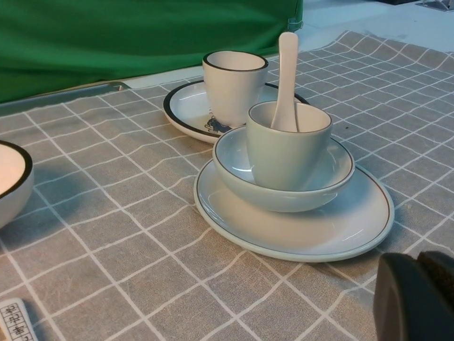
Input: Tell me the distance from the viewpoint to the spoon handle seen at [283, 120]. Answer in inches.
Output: I'd estimate 15.5 inches.
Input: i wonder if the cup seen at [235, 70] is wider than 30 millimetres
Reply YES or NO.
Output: YES
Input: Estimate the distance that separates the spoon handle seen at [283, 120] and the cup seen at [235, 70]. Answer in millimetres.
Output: I get 117 millimetres.
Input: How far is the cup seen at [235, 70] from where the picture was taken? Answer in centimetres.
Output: I'd estimate 47.8 centimetres.
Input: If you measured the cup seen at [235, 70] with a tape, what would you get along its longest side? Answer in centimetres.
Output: 9.3 centimetres.
